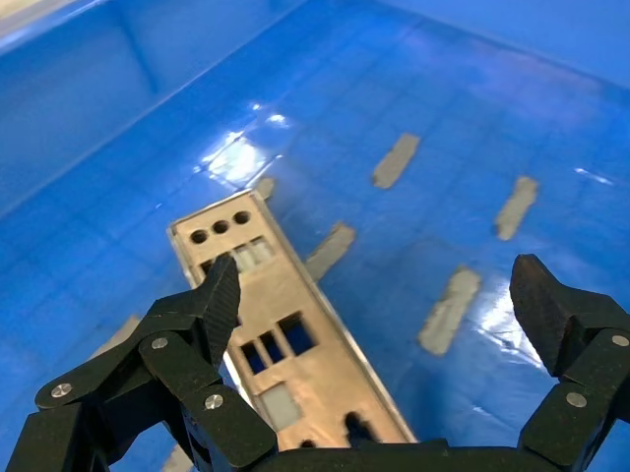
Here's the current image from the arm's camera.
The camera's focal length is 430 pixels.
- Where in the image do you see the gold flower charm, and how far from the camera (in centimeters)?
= not found
